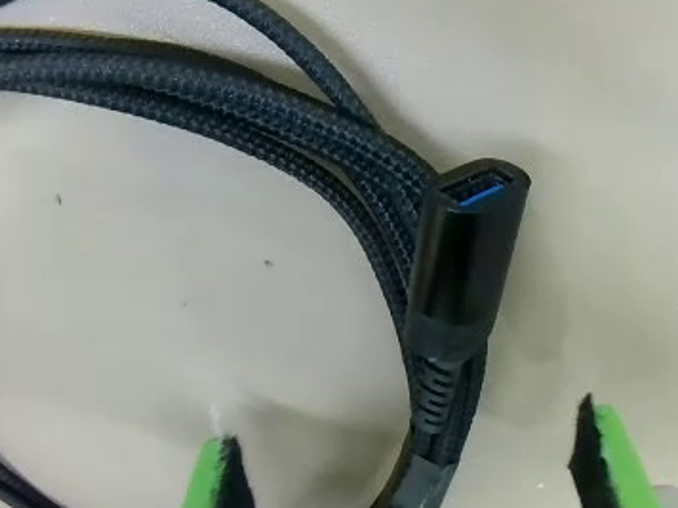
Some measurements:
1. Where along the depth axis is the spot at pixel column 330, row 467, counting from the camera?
6.6 in
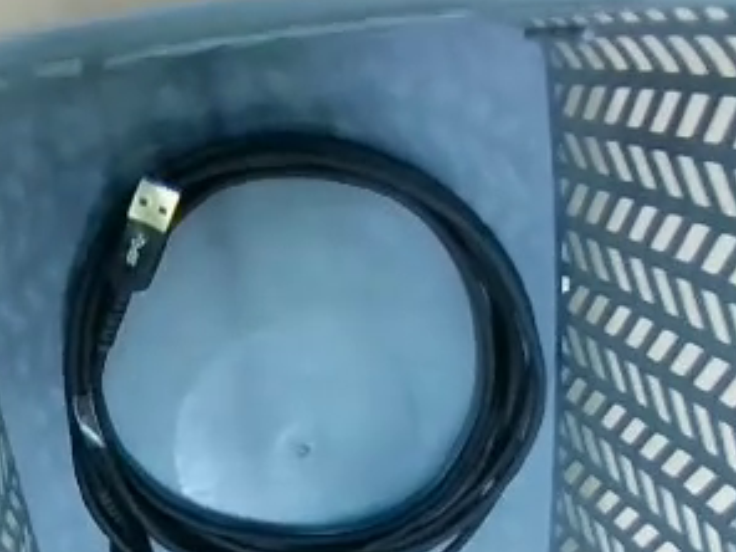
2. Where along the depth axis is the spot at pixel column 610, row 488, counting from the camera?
12.1 in
